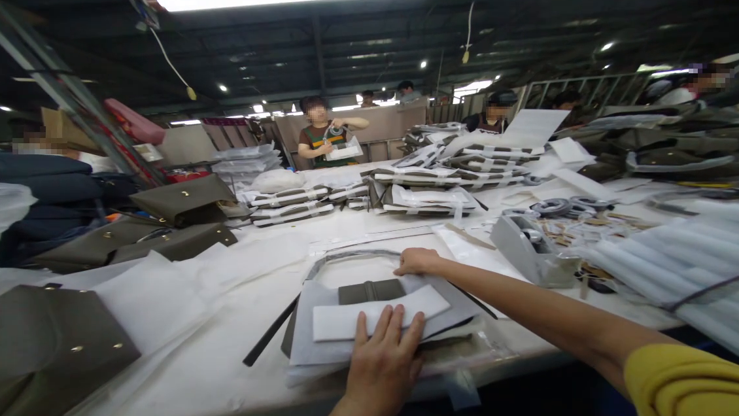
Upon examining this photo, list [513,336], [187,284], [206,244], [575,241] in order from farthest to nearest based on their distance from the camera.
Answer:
[206,244] > [575,241] > [187,284] > [513,336]

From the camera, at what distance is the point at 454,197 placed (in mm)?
733

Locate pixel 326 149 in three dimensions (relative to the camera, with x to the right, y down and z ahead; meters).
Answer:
(-0.334, -0.589, 1.565)

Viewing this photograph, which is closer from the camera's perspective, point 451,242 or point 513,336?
point 513,336

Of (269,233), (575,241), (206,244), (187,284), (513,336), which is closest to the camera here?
(513,336)

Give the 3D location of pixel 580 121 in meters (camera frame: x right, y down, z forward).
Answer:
(2.338, -1.273, 2.471)

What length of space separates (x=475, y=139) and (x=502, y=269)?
99.9 cm

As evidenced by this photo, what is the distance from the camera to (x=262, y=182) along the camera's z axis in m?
1.10

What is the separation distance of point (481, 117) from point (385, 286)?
85.78 inches

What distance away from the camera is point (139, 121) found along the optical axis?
1010 mm

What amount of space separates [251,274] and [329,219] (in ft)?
1.23

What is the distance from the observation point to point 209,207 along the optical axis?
0.82 metres

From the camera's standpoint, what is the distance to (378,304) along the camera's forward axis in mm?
348

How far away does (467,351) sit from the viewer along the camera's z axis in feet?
1.02

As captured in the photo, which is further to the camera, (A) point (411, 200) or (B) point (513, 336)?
(A) point (411, 200)

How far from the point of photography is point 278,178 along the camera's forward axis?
3.713 ft

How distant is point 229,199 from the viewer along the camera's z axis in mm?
781

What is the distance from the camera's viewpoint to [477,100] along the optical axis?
290.2 cm

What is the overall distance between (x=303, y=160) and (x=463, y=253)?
7.912ft

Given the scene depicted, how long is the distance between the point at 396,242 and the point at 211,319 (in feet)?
1.58

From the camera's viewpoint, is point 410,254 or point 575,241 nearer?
point 410,254

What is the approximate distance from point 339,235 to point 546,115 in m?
1.15

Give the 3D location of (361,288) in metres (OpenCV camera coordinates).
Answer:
(-0.016, 0.213, 0.397)
